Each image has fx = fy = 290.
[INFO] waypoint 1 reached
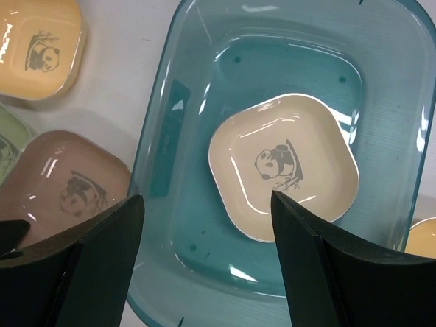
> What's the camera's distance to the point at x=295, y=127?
Approximately 0.333 m.
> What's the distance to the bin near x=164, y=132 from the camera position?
Approximately 0.301 m.
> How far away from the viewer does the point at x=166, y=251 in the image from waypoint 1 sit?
Approximately 0.349 m.
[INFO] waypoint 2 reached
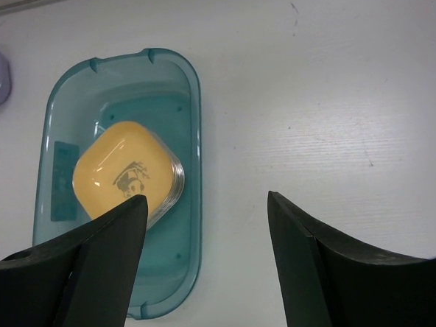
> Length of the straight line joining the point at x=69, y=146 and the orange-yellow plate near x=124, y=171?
Approximately 0.112 m.
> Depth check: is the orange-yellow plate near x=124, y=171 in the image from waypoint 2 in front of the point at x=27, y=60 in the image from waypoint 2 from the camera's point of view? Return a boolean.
True
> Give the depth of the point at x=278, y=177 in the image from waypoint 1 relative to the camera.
Approximately 0.333 m.
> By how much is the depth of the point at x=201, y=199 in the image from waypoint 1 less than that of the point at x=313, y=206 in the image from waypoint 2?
0.055 m.
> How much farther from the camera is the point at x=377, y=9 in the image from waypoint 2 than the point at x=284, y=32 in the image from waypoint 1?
0.095 m.
